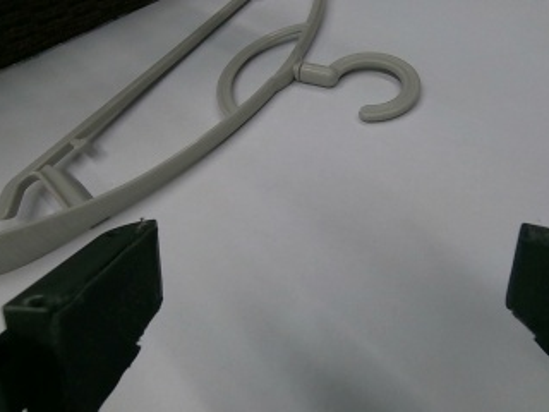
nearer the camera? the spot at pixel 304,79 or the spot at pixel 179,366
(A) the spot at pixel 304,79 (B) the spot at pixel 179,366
B
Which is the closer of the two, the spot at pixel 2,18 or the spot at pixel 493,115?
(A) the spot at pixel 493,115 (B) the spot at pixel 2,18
A
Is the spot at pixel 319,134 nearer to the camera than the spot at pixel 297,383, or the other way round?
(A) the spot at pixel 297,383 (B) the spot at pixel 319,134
A
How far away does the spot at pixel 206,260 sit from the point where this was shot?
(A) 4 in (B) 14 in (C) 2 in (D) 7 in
D
